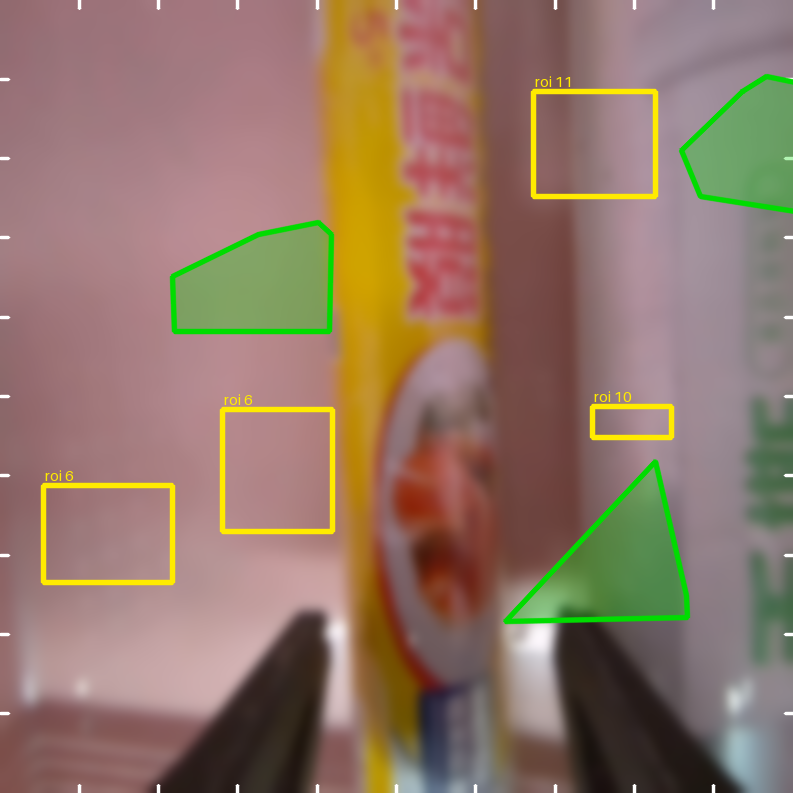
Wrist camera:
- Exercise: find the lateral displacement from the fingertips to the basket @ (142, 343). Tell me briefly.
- 9.7 centimetres to the left, approximately.
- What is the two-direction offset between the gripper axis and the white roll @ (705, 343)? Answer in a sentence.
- Correction is 4.6 centimetres to the right and 6.0 centimetres up.
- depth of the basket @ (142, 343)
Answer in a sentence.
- It's about 14.4 centimetres away.
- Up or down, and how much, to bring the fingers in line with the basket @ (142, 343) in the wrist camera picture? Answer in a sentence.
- Offset is 3.6 centimetres up.
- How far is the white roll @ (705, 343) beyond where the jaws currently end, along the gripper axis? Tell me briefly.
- 1.1 centimetres from the fingertips.
